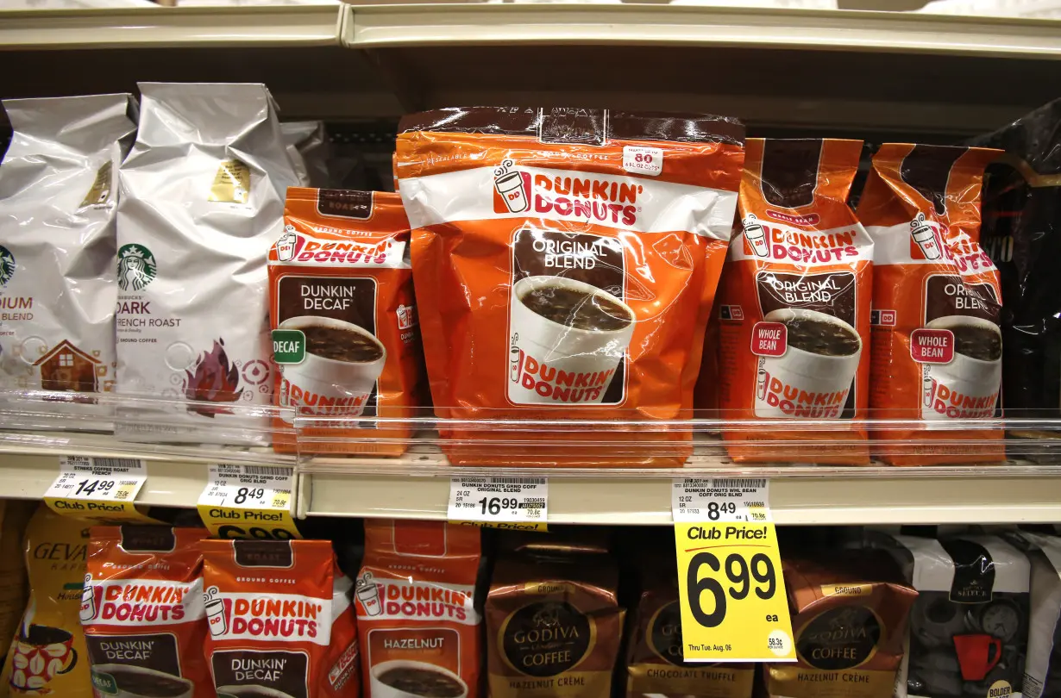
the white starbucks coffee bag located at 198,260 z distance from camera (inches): 19.6
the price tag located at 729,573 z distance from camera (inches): 17.8
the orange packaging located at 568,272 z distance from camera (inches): 18.1
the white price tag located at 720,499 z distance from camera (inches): 17.8
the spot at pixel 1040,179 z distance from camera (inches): 19.6
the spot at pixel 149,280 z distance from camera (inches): 19.5
